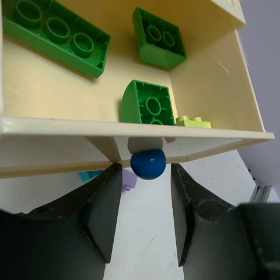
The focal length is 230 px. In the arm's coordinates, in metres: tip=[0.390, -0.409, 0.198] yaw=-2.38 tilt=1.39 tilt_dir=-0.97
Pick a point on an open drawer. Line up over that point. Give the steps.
Open drawer: pixel (118, 125)
Spot straight below the gripper: (145, 167)
Gap right in the picture ≈ -0.054 m
Gap up in the picture ≈ -0.010 m (measured parallel to the ground, though from here the point appears above the landing spot)
Picture right, in the arm's axes = (cos(yaw), sin(yaw)) = (cos(-2.38), sin(-2.38)) = (-0.724, -0.690)
Picture up, in the arm's axes = (-sin(yaw), cos(yaw)) = (0.690, -0.724)
Move = gap right × picture right + gap up × picture up = -0.054 × (-0.724, -0.690) + (-0.010) × (0.690, -0.724) = (0.032, 0.044) m
Goal = tip + move = (0.390, -0.409) + (0.032, 0.044) = (0.422, -0.365) m
Distance to move = √(0.032² + 0.044²) = 0.054 m
Lined up before the move (within 0.02 m)? 0.054 ≥ 0.02, so no
